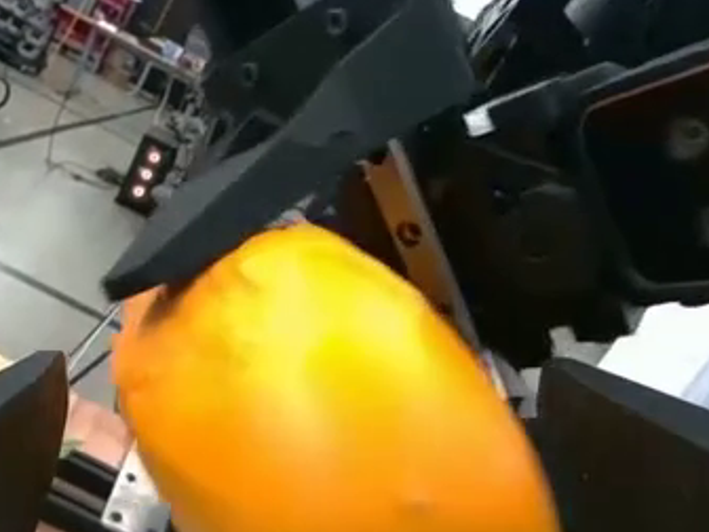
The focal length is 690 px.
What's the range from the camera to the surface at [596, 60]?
Around 0.201m.
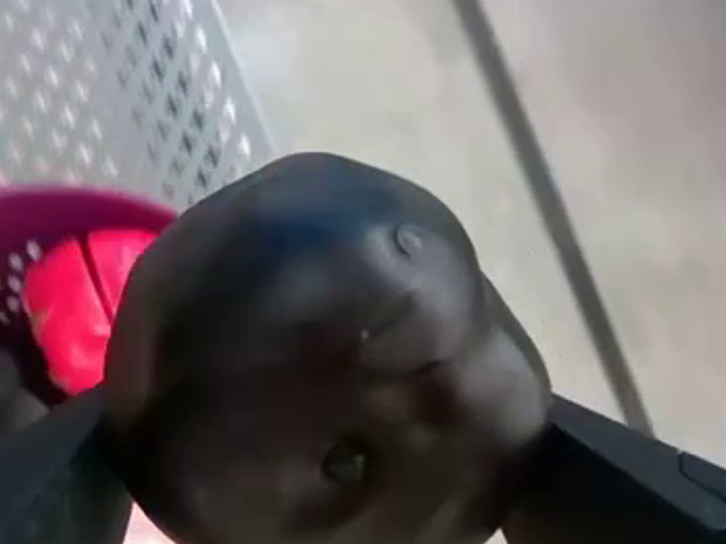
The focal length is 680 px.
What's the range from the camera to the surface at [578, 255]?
Around 1.745m.
